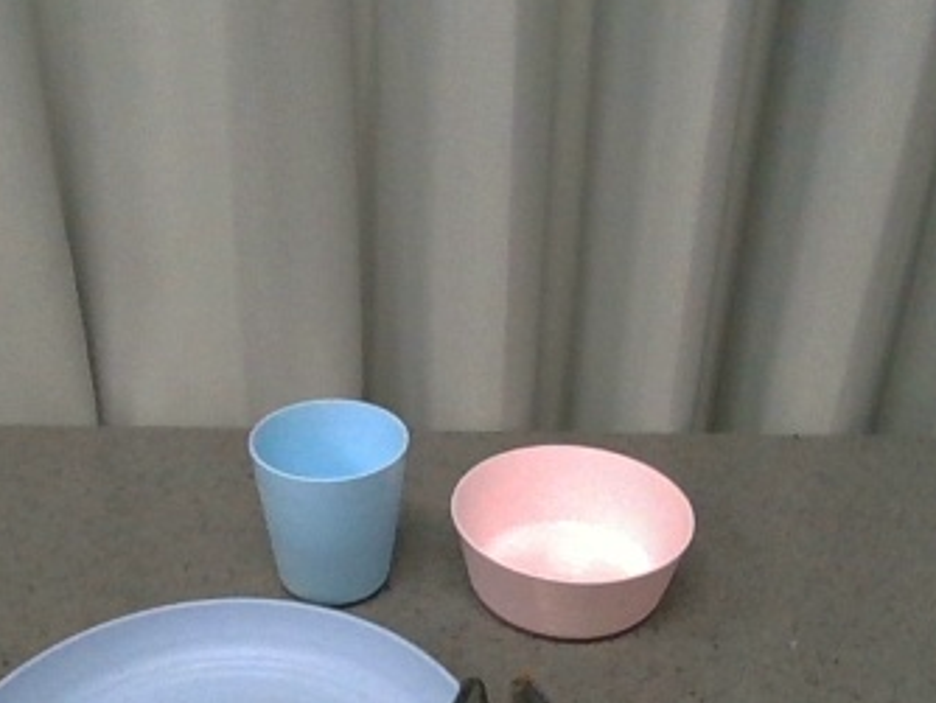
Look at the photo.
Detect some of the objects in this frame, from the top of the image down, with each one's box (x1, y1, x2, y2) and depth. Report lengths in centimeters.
1. blue cup: [249, 398, 409, 605]; 58.3 cm
2. pink bowl: [451, 445, 695, 639]; 60.3 cm

